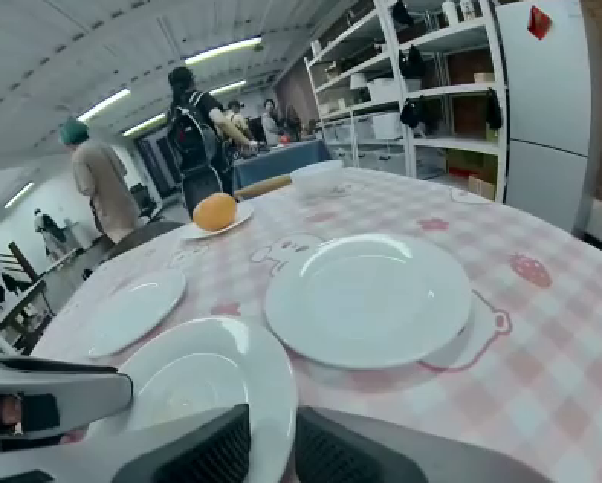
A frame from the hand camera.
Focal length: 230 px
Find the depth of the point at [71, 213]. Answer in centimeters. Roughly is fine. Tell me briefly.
The estimated depth of the point at [71, 213] from the camera is 362 centimeters.
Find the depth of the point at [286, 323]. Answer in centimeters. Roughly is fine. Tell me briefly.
The estimated depth of the point at [286, 323] from the camera is 15 centimeters.
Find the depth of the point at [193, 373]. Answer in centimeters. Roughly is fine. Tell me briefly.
The estimated depth of the point at [193, 373] from the camera is 13 centimeters.
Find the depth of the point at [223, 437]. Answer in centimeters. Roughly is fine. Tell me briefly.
The estimated depth of the point at [223, 437] from the camera is 6 centimeters.
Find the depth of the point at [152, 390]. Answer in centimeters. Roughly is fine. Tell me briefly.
The estimated depth of the point at [152, 390] from the camera is 12 centimeters.
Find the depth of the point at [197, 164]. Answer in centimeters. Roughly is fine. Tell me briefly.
The estimated depth of the point at [197, 164] from the camera is 156 centimeters.
